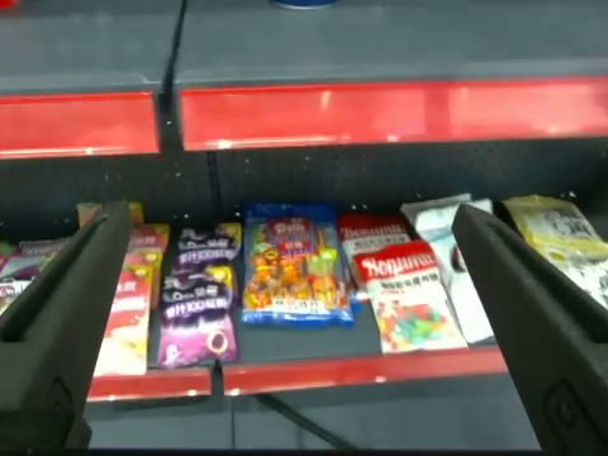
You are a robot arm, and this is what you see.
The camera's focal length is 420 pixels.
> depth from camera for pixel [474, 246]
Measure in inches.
4.8 in
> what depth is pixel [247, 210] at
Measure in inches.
28.4 in
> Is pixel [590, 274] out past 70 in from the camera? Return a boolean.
false
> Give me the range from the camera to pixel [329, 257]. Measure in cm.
67.3 cm
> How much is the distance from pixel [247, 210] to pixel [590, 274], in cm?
56.9 cm
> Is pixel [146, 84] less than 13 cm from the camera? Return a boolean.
false
